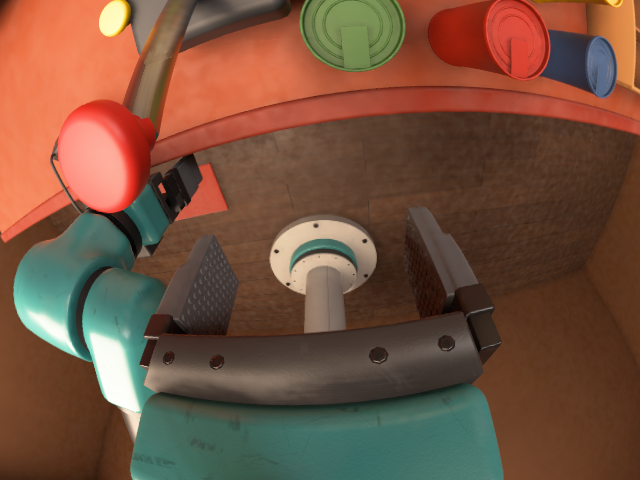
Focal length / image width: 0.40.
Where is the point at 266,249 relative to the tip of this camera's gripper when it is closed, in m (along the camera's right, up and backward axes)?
(-0.268, -0.043, -1.158)

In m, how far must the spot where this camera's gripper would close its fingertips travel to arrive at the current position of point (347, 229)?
1.032

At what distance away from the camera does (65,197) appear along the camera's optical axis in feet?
0.752

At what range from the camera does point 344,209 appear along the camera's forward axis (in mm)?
1140

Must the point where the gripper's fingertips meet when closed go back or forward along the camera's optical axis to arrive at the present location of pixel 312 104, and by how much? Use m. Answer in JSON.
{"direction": "forward", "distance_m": 0.059}

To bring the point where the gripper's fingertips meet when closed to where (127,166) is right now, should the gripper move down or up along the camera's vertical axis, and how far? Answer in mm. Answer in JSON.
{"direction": "up", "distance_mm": 22}

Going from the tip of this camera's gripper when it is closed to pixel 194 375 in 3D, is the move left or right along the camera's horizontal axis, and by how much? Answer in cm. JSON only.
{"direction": "left", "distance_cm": 3.1}

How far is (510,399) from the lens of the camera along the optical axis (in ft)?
3.387

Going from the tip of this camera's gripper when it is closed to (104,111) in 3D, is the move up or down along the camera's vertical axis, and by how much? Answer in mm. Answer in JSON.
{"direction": "up", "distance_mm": 34}

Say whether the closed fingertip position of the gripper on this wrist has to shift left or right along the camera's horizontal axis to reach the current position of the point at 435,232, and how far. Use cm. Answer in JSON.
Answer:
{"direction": "right", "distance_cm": 5.0}

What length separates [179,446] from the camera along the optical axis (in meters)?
0.042

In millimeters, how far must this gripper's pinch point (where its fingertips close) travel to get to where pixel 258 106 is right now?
141

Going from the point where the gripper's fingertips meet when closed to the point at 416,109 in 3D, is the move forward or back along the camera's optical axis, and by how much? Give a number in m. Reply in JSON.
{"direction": "forward", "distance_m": 0.059}

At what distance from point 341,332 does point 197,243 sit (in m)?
0.088

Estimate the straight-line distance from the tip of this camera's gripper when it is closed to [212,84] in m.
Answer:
0.168

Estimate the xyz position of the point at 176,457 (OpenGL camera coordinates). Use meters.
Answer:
(-0.035, -0.052, -0.040)

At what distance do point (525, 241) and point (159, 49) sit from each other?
5.988 feet

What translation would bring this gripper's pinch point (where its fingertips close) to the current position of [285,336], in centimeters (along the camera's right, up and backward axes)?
(-0.6, -2.1, 6.5)

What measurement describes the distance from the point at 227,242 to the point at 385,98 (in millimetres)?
1200

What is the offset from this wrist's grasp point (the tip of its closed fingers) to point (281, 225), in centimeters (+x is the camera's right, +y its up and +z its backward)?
(-17.6, 7.3, -106.2)
